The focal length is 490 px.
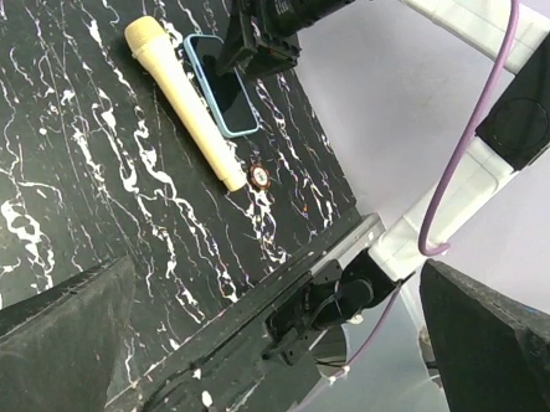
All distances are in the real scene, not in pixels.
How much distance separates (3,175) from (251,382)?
34.7cm

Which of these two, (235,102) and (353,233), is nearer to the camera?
(235,102)

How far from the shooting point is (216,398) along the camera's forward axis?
52.9cm

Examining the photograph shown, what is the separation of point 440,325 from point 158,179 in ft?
1.541

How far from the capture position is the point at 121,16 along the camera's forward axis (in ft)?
1.960

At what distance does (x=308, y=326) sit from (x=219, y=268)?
161 millimetres

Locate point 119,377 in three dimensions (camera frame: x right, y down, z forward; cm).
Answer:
(-14.5, 16.1, 45.4)

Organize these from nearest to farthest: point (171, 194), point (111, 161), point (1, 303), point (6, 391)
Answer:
point (6, 391)
point (1, 303)
point (111, 161)
point (171, 194)

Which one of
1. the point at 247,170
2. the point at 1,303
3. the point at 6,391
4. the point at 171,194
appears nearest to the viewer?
the point at 6,391

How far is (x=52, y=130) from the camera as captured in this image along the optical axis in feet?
1.581

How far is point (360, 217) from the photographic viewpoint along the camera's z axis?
89.1 cm

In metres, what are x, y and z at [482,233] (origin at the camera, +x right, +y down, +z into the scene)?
(0.350, 0.047, 0.812)

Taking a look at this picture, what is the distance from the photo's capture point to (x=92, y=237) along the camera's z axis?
479mm

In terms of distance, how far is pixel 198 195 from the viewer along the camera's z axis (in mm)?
600

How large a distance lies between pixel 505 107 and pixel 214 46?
0.422 meters

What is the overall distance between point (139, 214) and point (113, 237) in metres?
0.044

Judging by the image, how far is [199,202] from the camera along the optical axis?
598 mm

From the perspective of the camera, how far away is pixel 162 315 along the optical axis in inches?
20.02

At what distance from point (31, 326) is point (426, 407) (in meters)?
0.885

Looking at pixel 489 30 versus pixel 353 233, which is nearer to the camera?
pixel 489 30

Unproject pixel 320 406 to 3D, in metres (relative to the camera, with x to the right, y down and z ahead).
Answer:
(0.062, 0.269, 0.648)

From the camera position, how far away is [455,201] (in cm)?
52.1

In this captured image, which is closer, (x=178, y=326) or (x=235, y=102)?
(x=178, y=326)
